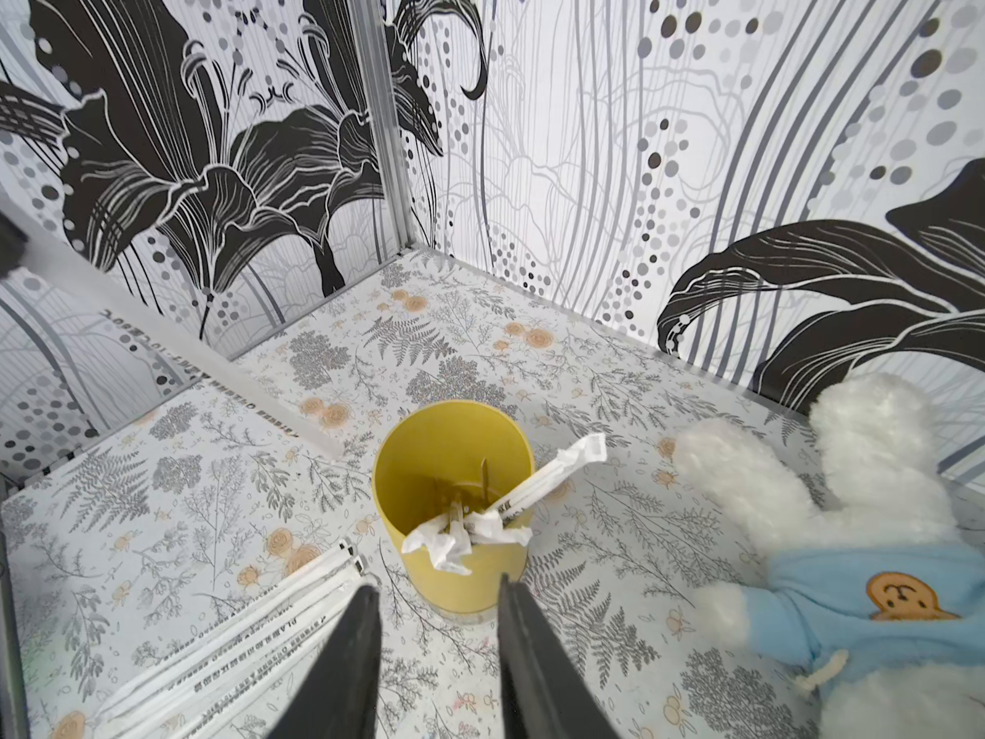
### Sweeping a vertical line from the image's left edge toward its right, would it reach the mustard-yellow cup at (x=435, y=450) before the white teddy bear at (x=886, y=606)?
yes

### Suppose the mustard-yellow cup at (x=435, y=450) and the white teddy bear at (x=886, y=606) switched positions. On which side of the mustard-yellow cup at (x=435, y=450) would the white teddy bear at (x=886, y=606) then be, left or right?
left

### Which of the white teddy bear at (x=886, y=606) or the mustard-yellow cup at (x=435, y=450) would a wiper moving downward from the image's top border reach sooner?
the mustard-yellow cup

